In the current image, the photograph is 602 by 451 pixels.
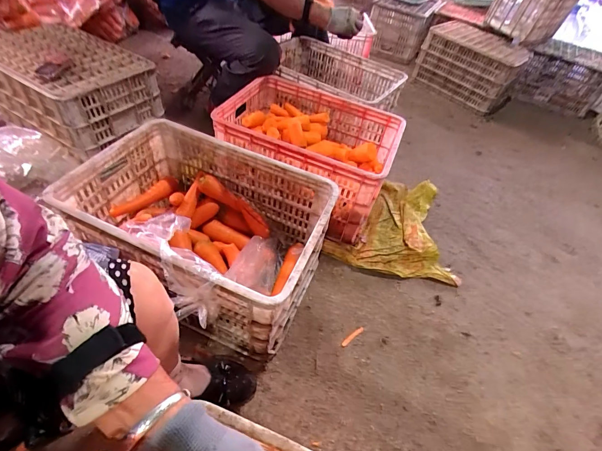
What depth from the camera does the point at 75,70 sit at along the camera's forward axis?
3.109 ft

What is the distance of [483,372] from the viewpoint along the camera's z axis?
0.788 metres

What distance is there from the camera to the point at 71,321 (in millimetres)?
259

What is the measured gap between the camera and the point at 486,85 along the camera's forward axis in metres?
1.639

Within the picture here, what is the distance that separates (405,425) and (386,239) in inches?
19.20

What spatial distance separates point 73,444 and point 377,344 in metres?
0.652

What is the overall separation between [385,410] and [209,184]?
67.0 cm

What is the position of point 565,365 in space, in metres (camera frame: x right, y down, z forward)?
(0.671, 0.356, 0.823)

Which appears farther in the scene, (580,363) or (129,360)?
(580,363)

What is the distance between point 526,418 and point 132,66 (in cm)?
141.2

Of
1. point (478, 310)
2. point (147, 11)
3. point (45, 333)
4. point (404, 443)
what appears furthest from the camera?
point (147, 11)

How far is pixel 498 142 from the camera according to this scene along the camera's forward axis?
1.504 metres

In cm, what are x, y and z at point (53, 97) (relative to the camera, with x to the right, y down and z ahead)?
(-65.3, -33.9, 85.5)

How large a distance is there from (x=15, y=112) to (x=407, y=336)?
4.395 ft

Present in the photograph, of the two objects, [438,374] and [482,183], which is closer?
[438,374]

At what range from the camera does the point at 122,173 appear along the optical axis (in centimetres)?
76.6

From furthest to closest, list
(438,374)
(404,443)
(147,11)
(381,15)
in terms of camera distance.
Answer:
(381,15), (147,11), (438,374), (404,443)

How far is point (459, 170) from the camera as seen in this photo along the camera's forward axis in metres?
1.323

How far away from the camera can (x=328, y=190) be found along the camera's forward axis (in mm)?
744

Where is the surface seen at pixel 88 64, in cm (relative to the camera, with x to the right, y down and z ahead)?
(-64.2, -48.8, 98.1)

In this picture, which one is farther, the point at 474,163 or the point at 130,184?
the point at 474,163

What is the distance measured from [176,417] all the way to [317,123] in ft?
3.122

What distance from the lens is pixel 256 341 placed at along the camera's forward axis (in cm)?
68.3
